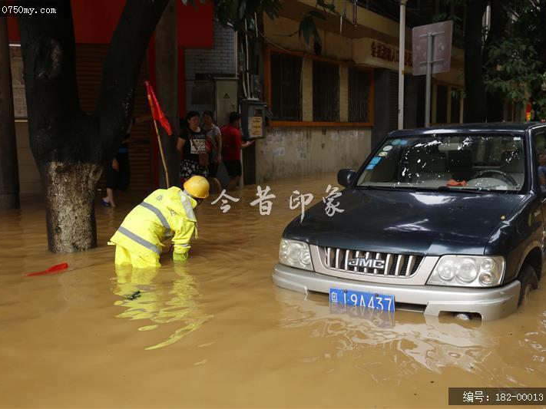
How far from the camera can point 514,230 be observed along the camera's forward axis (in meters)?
3.90

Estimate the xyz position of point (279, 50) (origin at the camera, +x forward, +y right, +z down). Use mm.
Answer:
(13820, 148, -3702)

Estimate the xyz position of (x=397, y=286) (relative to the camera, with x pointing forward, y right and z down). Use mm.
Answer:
(3771, 816, 539)

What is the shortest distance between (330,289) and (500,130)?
7.71 ft

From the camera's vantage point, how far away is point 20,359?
11.6 ft

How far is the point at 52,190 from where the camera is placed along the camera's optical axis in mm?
6192

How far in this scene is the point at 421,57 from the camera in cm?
934

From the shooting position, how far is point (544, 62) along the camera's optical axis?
1337 centimetres

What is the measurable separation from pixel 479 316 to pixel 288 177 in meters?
11.2

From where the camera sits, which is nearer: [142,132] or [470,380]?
[470,380]

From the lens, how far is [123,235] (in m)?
5.51

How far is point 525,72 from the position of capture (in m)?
12.4

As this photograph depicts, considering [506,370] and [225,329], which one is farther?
[225,329]

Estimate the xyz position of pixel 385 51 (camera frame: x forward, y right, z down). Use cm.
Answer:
(1817, 357, -483)

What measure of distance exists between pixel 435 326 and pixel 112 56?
442 cm

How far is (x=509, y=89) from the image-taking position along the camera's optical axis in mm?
12239

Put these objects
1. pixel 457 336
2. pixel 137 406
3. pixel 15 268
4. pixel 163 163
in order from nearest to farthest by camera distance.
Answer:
pixel 137 406 < pixel 457 336 < pixel 15 268 < pixel 163 163

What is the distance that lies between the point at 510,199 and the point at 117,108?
413 cm

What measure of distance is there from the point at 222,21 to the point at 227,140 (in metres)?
5.31

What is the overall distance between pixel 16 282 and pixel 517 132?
4.67 meters

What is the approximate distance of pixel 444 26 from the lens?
29.5 ft

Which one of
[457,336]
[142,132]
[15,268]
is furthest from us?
[142,132]
